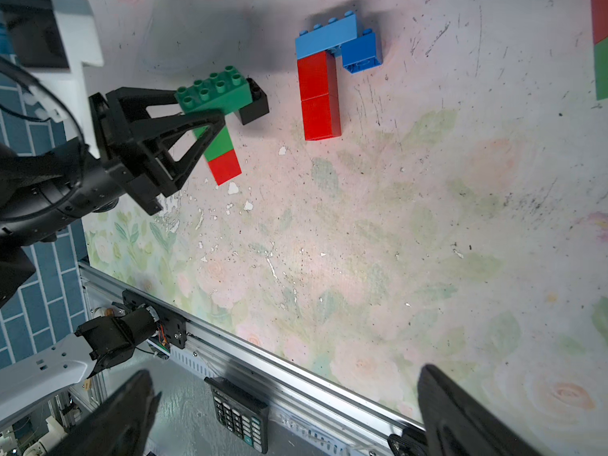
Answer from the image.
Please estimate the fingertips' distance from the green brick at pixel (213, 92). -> I'd put it at 8.9 inches.
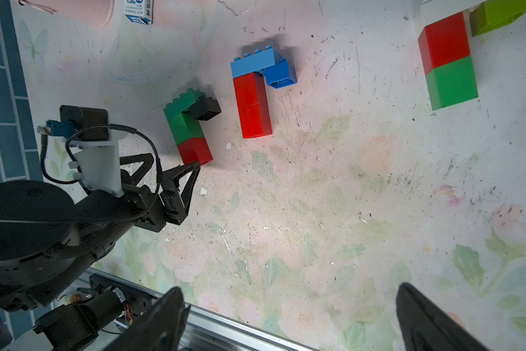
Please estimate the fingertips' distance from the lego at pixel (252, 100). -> I'd put it at 9.7 inches.
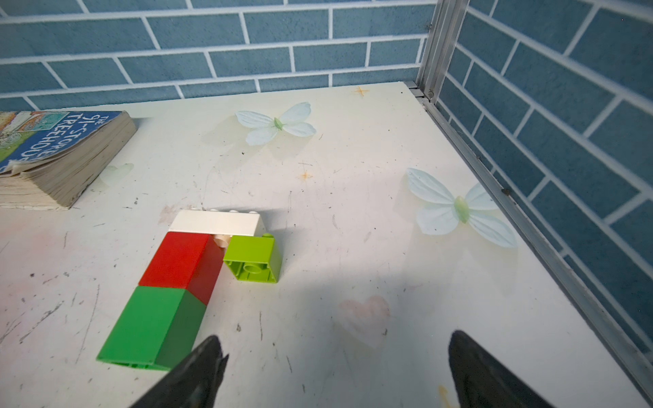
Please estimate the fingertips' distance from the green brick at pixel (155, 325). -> I'd put it at 4.3 inches.
